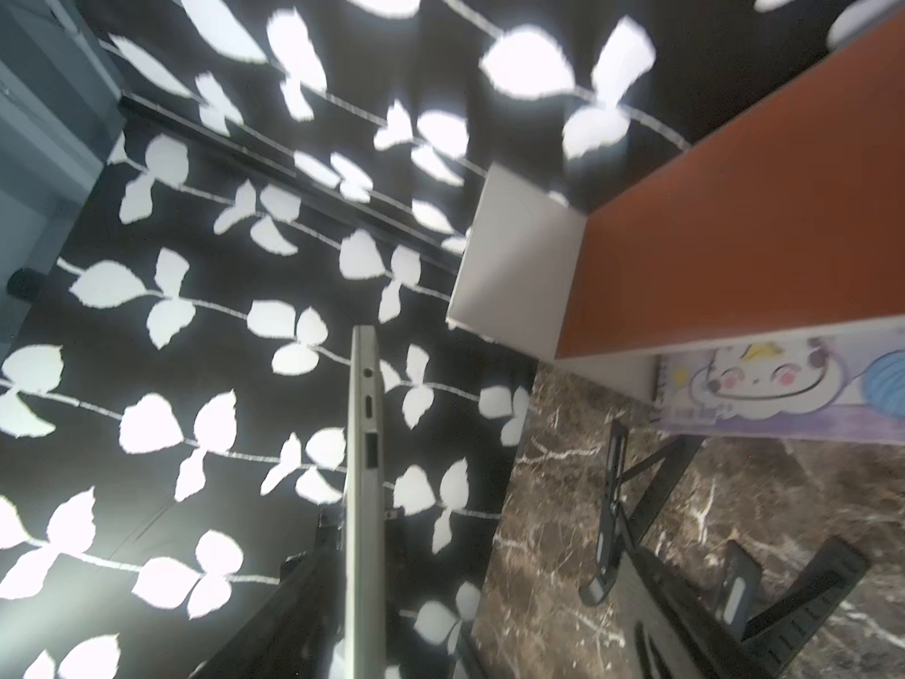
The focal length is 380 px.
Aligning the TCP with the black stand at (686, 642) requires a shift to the right.
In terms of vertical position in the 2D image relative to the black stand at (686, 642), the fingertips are further up.
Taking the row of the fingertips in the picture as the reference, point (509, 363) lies above it.
